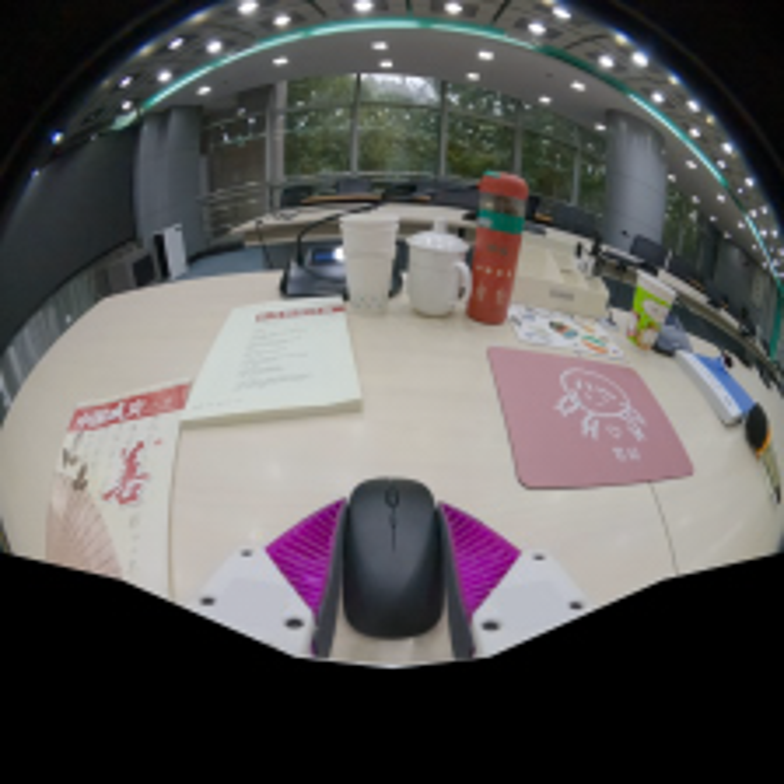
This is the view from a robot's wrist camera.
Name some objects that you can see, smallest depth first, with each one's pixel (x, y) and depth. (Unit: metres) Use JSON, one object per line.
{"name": "pink mouse pad", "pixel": [572, 421], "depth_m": 0.275}
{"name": "red thermos bottle", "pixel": [502, 197], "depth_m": 0.319}
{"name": "white paper notepad", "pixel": [271, 358], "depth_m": 0.325}
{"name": "white paper cup", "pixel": [369, 243], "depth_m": 0.360}
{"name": "white ceramic mug", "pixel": [439, 278], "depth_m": 0.389}
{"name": "sticker sheet", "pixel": [544, 327], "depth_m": 0.441}
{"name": "black electronic device", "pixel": [320, 274], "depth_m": 0.494}
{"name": "beige storage box", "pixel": [547, 278], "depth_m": 0.504}

